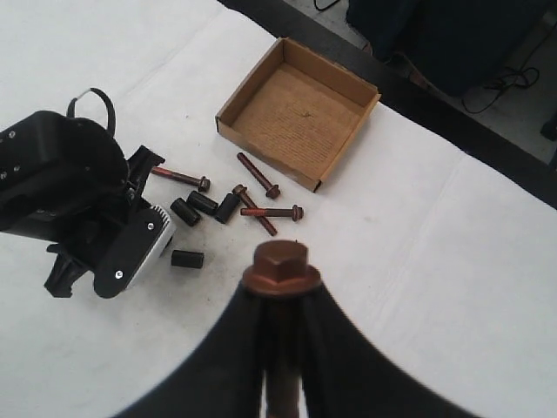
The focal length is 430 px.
**Tell me the distance from the viewpoint to the rusty hex bolt at (280, 266).
1) 2.9 inches
2) 4.1 inches**
2

**Tell me the distance from the viewpoint to the box at (300, 114).
1) 31.9 inches
2) 22.4 inches**
2

**Tell me the distance from the viewpoint to the spot at (394, 205).
1) 79.5 inches
2) 21.0 inches
3) 40.9 inches
4) 154.7 inches**
2

